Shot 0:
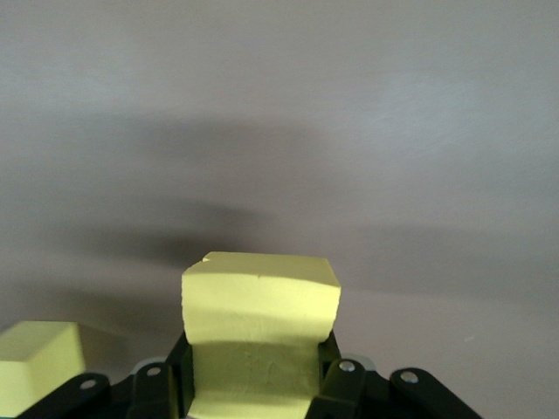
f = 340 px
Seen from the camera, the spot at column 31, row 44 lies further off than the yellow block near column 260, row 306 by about 17 cm.
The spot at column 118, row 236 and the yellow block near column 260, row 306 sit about 25 cm from each other.
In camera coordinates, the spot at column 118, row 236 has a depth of 33 cm.
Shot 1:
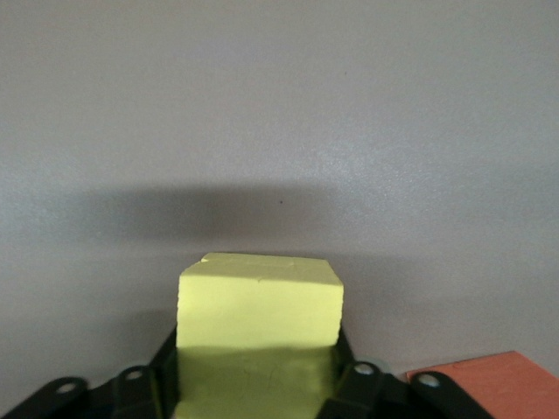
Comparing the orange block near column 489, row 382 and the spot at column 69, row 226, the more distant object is the spot at column 69, row 226.
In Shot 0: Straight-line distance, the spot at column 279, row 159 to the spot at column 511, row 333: 27 cm.
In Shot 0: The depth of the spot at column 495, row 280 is 30 cm.
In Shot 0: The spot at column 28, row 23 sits 29 cm from the camera.
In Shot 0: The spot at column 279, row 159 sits 30 cm from the camera.
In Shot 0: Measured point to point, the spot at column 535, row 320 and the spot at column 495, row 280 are 6 cm apart.
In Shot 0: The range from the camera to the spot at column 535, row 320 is 31 cm.
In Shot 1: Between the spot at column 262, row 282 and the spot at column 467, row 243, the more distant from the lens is the spot at column 467, row 243.
